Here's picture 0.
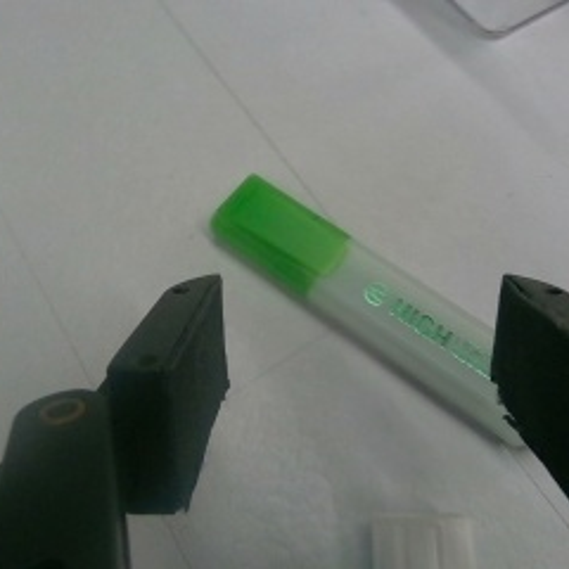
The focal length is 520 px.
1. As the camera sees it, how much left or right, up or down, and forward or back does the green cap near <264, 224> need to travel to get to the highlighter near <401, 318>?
Right 4.1 cm, down 2.9 cm, back 1.0 cm
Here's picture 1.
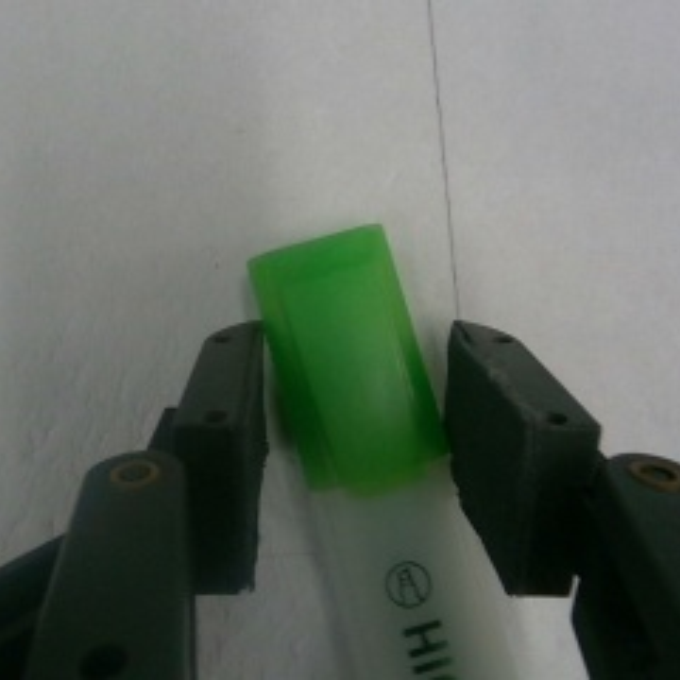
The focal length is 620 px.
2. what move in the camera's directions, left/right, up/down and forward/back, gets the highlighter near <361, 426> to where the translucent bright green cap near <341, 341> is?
Left 0.3 cm, up 1.3 cm, forward 0.1 cm
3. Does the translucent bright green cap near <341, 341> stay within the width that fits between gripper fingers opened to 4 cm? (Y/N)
Y
